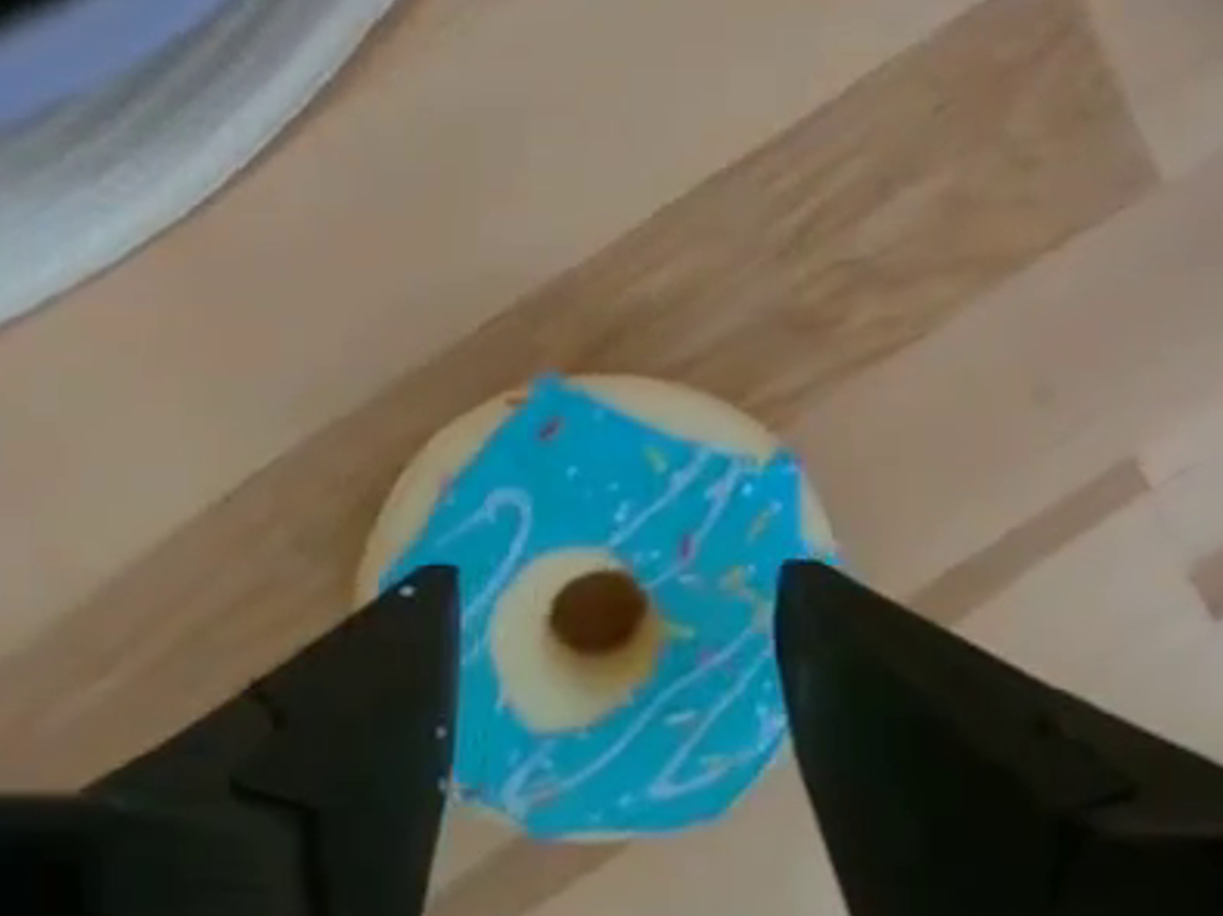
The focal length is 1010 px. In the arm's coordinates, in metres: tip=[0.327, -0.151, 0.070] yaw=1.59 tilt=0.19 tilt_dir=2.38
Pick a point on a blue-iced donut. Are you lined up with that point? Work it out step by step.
Blue-iced donut: at (597, 600)
Spot straight below the gripper: (556, 493)
Gap right in the image ≈ 0.009 m
Gap up in the image ≈ -0.021 m
Image right, in the arm's axes = (cos(yaw), sin(yaw)) = (cos(1.59), sin(1.59)) = (-0.019, 1.000)
Image up, in the arm's axes = (-sin(yaw), cos(yaw)) = (-1.000, -0.019)
Move = gap right × image right + gap up × image up = 0.009 × (-0.019, 1.000) + (-0.021) × (-1.000, -0.019) = (0.021, 0.009) m
Target = tip + move = (0.327, -0.151) + (0.021, 0.009) = (0.348, -0.142) m
Distance to move = √(0.021² + 0.009²) = 0.023 m
Lined up (within 0.02 m)? 0.023 ≥ 0.02, so no
